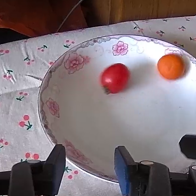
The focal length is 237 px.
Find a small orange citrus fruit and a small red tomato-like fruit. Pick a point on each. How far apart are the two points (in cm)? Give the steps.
Small orange citrus fruit: at (171, 67), depth ≈ 24.9 cm
Small red tomato-like fruit: at (114, 77), depth ≈ 24.5 cm
Offset across the image ≈ 6.6 cm
Depth offset = 24.9 - 24.5 = 0.4 cm
Total distance = sqrt(offset across the image^2 + depth offset^2) = sqrt(6.6^2 + 0.4^2) = 6.6 cm
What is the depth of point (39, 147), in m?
0.219
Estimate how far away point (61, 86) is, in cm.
24.4
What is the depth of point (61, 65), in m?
0.251
